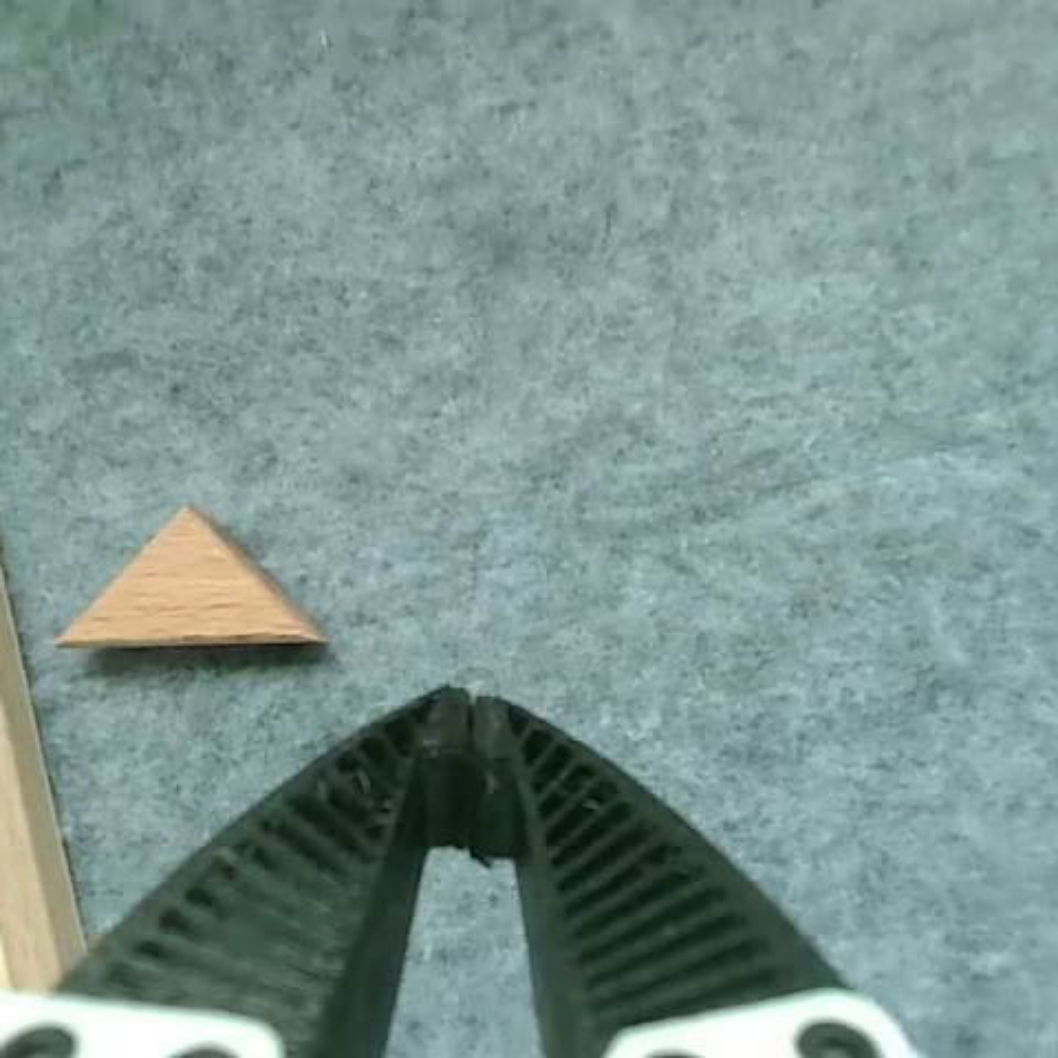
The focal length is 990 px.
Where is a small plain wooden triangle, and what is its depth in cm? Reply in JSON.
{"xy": [190, 589], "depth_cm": 17.4}
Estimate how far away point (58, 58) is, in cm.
20.9
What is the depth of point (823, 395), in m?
0.176
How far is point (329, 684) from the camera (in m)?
0.178
